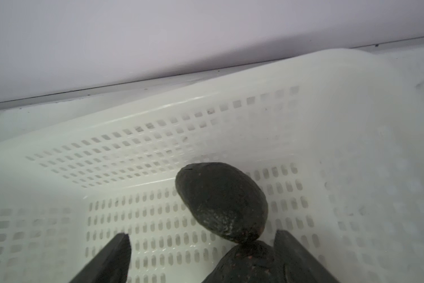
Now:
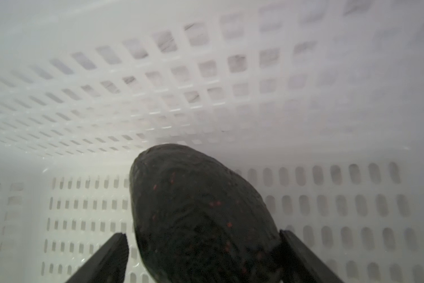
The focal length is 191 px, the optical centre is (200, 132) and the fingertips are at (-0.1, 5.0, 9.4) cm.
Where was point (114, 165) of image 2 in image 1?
[135, 187]
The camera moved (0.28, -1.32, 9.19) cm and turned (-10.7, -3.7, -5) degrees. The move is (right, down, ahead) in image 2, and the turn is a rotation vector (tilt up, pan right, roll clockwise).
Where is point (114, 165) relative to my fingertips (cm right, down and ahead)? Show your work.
In image 1: (135, 187)
Lens distortion: small
Corrected for the turn = (135, 187) rotated by (10.7, 3.7, 5) degrees = (148, 144)
Parallax in x = 148 - 114 = 34 px
Pixels from centre = 148 - 200 = -52 px
Depth = (focal length * move right - pixels from centre * move ahead) / parallax = (191 * 0.28 - (-52) * 9.19) / 34 = (53.48 - (-477.88)) / 34 = 531.36 / 34 = 15.6 cm
Right of the camera ~ -7.0 cm
Down from the camera ~ 2.5 cm
From the fingertips = (right, down, depth) - fingertips = (-7.0, 2.5, 15.6) - (-0.1, 5.0, 9.4) = (-6.9, -2.5, 6.2) cm
Between the fingers? no
